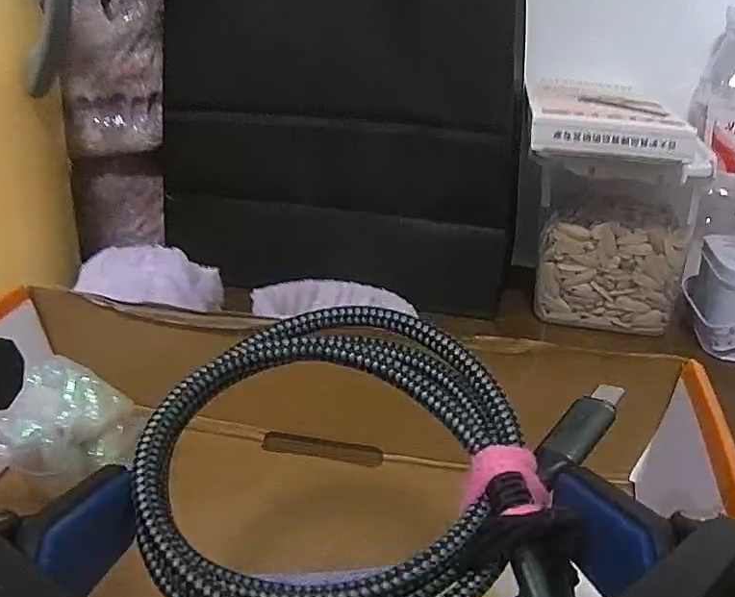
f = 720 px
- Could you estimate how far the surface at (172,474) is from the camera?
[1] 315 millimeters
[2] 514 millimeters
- 1
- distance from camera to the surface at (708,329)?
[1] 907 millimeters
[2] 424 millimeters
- 2
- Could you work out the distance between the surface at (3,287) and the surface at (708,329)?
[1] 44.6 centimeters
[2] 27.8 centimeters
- 1
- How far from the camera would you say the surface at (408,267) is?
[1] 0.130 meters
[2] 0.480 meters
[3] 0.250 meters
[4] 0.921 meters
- 2
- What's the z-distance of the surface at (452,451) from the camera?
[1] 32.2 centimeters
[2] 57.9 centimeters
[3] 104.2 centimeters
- 1
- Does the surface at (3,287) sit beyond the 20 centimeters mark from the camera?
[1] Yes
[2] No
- 1
